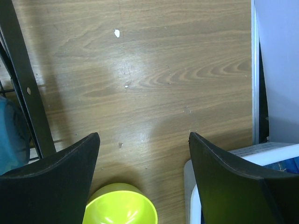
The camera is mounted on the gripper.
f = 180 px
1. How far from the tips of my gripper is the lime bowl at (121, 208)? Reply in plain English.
The lime bowl at (121, 208) is 203 mm away.
